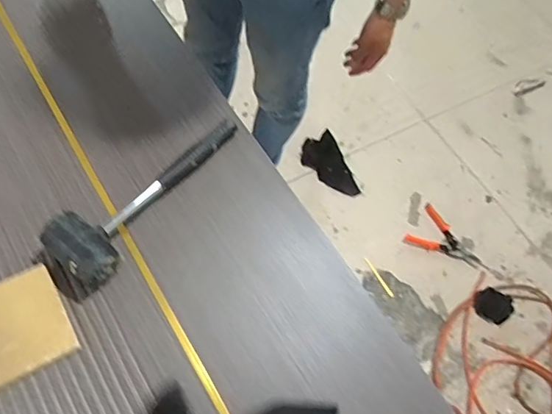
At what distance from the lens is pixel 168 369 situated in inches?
17.95

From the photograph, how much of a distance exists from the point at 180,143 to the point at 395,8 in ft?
1.899

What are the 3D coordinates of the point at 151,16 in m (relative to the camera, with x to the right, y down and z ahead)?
(-0.179, -0.273, 0.676)

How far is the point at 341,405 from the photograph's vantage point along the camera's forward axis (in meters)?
0.467

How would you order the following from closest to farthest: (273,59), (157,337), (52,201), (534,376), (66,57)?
(157,337)
(52,201)
(66,57)
(273,59)
(534,376)

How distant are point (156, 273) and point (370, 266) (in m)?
1.085

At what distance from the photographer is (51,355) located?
441 millimetres

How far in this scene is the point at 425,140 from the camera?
5.746 feet

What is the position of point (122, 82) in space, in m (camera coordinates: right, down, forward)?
(-0.202, -0.163, 0.612)

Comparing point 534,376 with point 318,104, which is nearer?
point 534,376

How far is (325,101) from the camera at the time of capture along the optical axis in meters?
1.734

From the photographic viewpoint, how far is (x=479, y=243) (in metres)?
1.621

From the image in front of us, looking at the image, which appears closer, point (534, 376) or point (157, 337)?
point (157, 337)

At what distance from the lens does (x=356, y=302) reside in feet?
1.714

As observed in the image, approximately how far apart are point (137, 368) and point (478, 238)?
56.08 inches

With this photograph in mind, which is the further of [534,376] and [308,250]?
[534,376]

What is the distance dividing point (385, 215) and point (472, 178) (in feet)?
1.226

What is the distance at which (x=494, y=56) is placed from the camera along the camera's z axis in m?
2.057

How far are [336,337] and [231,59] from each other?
972mm

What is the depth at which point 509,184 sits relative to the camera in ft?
5.773

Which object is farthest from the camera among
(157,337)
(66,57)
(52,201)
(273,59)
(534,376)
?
(534,376)

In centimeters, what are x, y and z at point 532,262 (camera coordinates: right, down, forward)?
(84.5, 18.8, 163.6)

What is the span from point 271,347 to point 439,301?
1124mm
